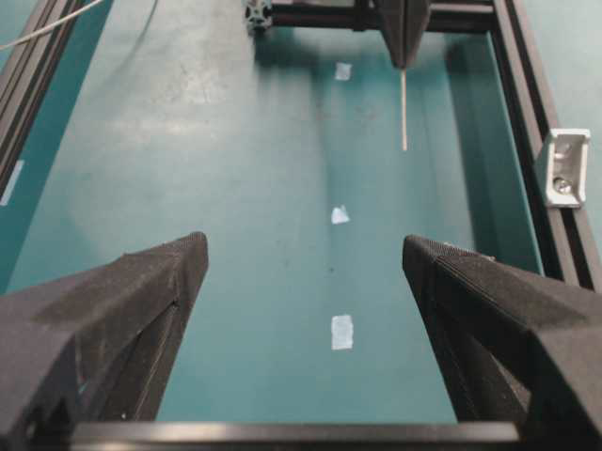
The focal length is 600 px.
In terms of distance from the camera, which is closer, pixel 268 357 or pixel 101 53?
pixel 268 357

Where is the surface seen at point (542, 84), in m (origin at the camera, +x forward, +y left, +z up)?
(0.350, -0.147, 0.081)

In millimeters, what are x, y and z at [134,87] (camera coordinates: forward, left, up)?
(397, 104, 89)

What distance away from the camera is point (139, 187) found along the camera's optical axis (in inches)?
13.67

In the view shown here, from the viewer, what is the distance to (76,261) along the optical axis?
31.8cm

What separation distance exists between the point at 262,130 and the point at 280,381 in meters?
0.16

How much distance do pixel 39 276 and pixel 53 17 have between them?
0.19 metres

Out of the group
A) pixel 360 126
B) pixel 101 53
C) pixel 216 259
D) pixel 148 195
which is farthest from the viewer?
pixel 101 53

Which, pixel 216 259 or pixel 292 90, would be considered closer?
pixel 216 259

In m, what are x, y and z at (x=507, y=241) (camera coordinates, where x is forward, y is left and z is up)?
(0.325, -0.117, -0.011)

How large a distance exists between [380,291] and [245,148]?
0.12m

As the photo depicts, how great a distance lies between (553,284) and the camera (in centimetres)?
11.2

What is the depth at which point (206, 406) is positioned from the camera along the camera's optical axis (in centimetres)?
27.4

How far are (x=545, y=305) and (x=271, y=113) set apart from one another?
30.2 centimetres

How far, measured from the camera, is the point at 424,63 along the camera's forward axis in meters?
0.41

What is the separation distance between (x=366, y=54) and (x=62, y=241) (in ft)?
0.78

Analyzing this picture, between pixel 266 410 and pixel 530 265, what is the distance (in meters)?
0.16

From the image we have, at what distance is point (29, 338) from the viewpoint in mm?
89

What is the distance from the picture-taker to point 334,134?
373 millimetres

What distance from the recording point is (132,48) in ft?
1.38

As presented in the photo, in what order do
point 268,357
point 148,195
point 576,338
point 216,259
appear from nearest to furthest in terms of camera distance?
point 576,338 → point 268,357 → point 216,259 → point 148,195

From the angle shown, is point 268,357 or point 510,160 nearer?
point 268,357

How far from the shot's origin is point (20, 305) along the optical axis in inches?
4.00
